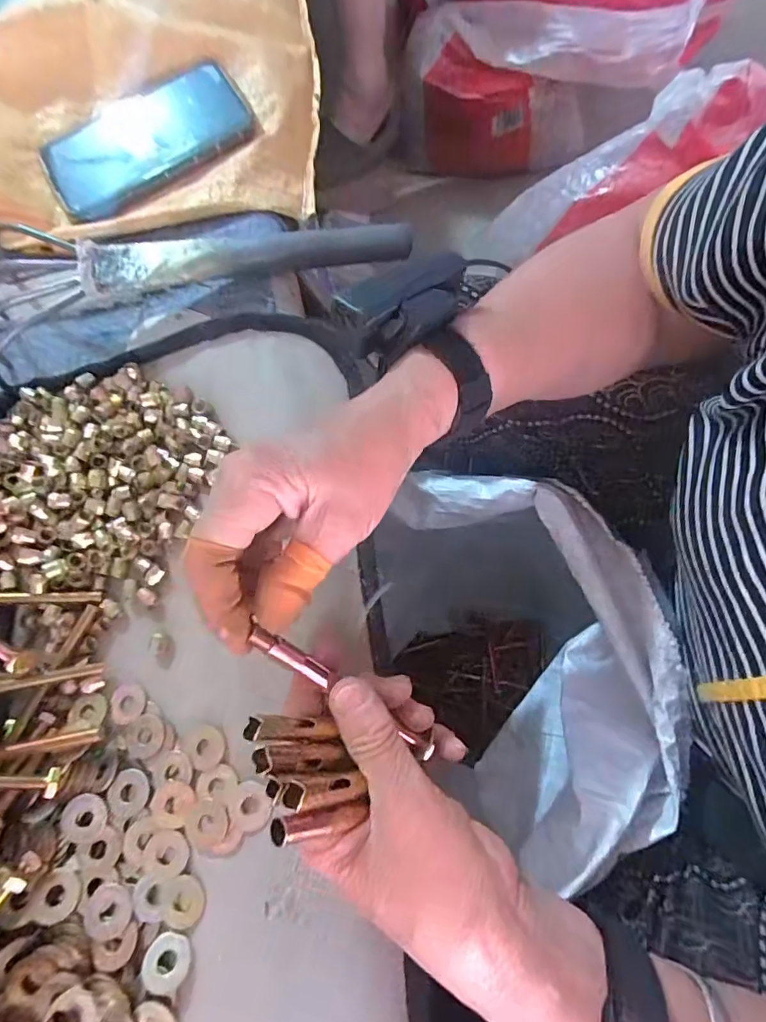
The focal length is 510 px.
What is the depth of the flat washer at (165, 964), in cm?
23.7
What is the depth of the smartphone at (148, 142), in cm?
39.8
